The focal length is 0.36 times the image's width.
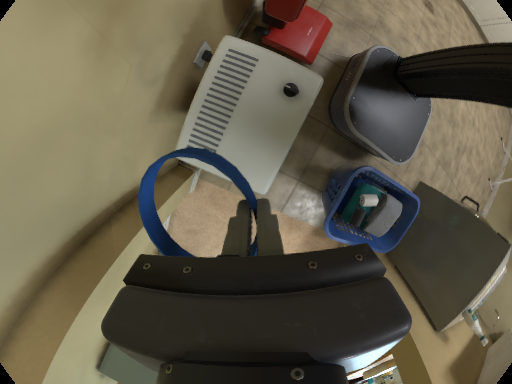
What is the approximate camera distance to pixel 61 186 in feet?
0.620

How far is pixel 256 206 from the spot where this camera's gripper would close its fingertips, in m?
0.015

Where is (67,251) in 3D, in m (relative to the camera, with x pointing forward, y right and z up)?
(0.228, -0.393, -0.124)

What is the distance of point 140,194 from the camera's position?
135 millimetres

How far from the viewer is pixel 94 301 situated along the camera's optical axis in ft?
0.728

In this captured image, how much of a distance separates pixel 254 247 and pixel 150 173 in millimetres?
112

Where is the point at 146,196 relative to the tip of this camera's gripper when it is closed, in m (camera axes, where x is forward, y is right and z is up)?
(-0.016, -0.097, 0.011)

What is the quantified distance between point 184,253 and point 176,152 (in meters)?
0.114

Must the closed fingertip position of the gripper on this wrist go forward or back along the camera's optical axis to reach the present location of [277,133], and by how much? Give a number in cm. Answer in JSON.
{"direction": "forward", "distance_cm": 22.6}

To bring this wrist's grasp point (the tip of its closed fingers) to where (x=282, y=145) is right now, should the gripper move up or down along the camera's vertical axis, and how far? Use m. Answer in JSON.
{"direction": "up", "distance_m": 0.118}

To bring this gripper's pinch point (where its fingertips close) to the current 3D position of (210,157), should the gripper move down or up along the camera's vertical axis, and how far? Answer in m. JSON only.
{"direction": "up", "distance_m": 0.040}

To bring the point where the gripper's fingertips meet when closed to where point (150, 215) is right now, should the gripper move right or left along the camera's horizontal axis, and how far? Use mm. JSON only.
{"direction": "left", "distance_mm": 100}

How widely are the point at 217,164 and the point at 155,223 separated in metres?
0.096

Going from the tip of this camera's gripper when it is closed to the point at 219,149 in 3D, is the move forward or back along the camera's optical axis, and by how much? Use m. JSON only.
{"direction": "forward", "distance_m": 0.240}

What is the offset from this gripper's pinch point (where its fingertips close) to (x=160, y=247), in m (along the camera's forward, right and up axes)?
(-0.004, -0.092, -0.039)

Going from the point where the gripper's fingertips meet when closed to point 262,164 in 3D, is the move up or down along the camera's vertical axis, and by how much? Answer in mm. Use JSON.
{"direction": "up", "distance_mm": 77}

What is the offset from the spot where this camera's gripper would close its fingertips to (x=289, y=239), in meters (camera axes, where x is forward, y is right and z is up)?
(0.986, 0.216, -0.290)

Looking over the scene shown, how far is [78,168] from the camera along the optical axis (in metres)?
0.224

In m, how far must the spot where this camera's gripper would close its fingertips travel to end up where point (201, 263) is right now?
0.095

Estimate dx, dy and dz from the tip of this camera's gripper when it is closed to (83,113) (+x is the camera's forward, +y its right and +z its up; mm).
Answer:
(24, -277, 141)
